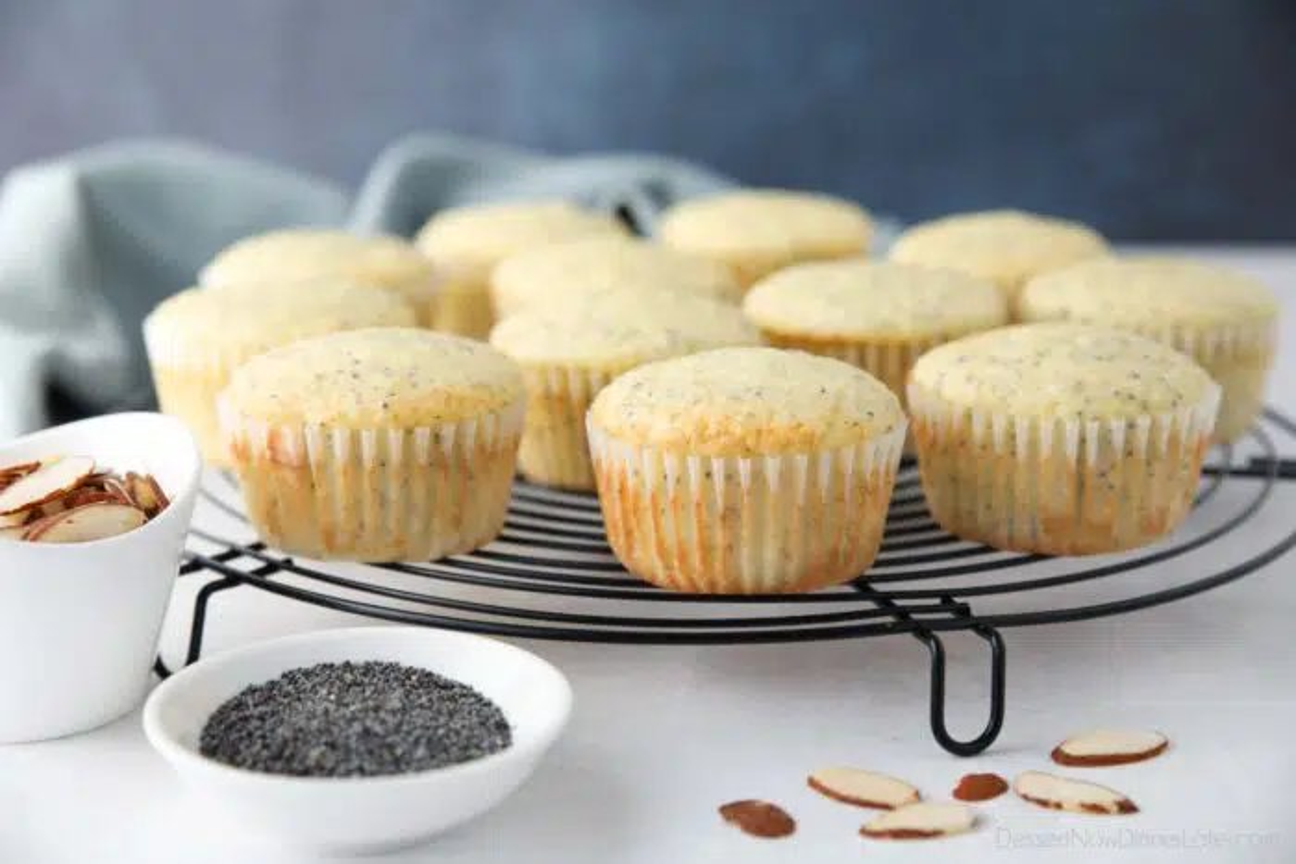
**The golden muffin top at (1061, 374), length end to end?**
~2.8 inches

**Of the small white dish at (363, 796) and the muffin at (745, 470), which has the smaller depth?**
the small white dish

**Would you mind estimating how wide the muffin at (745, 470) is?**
~2.7 inches

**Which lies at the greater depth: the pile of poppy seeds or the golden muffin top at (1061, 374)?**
the golden muffin top

